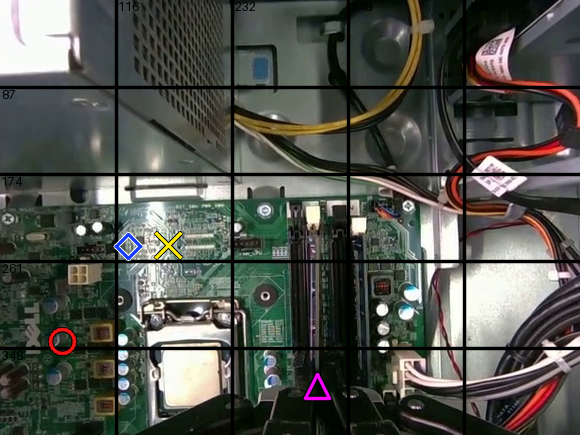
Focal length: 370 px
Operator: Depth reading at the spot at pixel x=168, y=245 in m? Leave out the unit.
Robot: 0.191
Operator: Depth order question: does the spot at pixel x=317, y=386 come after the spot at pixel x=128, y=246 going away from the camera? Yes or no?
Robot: No
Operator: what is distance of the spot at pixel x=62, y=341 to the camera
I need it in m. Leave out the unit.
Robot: 0.189
